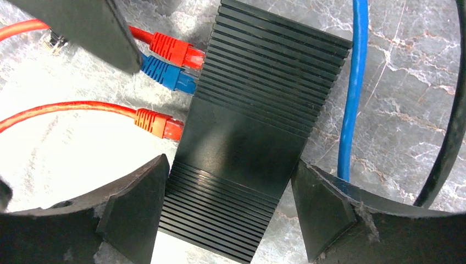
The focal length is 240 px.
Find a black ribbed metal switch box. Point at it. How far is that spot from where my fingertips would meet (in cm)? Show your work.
Where the fingertips would meet: pixel (229, 159), depth: about 15.0 cm
Black ribbed metal switch box: pixel (274, 61), depth: about 11.5 cm
Forward = object depth - fingertip depth = 11.5 - 15.0 = -3.5 cm
Right of the fingertips: about 2.2 cm
Down from the fingertips: about -5.1 cm
Straight-line distance = sqrt(forward^2 + right^2 + down^2) = sqrt((-3.5)^2 + 2.2^2 + (-5.1)^2) = 6.6 cm
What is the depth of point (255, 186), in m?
0.133
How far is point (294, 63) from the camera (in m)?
0.114
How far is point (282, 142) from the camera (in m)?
0.124
